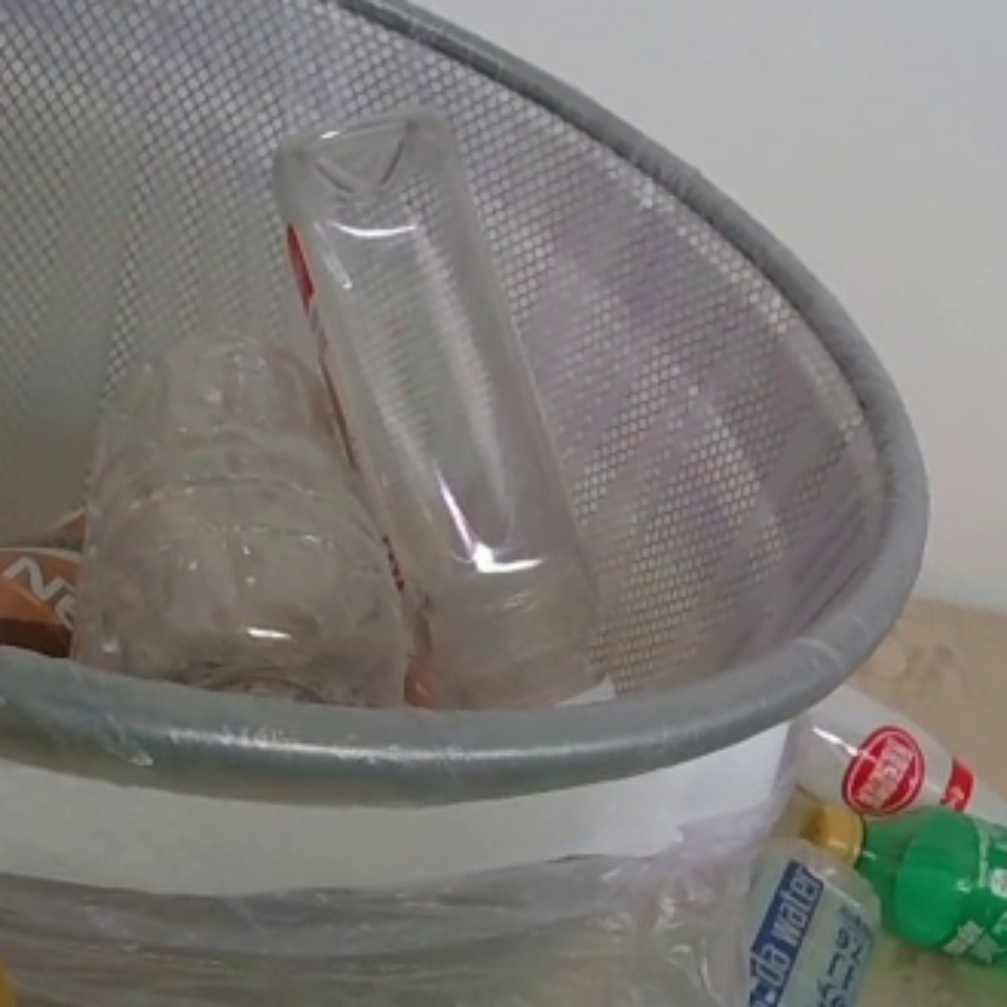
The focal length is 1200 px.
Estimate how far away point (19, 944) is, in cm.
13.1
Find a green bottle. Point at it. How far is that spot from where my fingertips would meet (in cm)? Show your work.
Where the fingertips would meet: at (600, 987), depth: about 9.4 cm
Green bottle: at (965, 889), depth: about 49.9 cm
Ahead = object depth - fingertip depth = 49.9 - 9.4 = 40.5 cm
Right of the fingertips: about 15.7 cm
Down from the fingertips: about 10.7 cm
Total distance = sqrt(ahead^2 + right^2 + down^2) = sqrt(40.5^2 + 15.7^2 + 10.7^2) = 44.7 cm
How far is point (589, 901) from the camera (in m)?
0.146
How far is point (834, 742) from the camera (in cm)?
55.4
